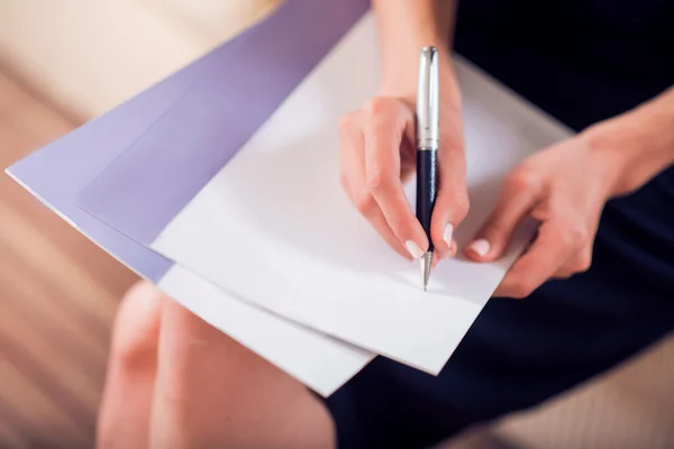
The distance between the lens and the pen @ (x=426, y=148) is five hundred thirty millimetres.
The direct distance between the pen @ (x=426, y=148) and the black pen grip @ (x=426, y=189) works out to twenty-two millimetres.
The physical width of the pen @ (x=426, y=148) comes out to eleven millimetres.
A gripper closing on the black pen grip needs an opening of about eleven millimetres.
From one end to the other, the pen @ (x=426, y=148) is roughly one hundred thirty-four millimetres.
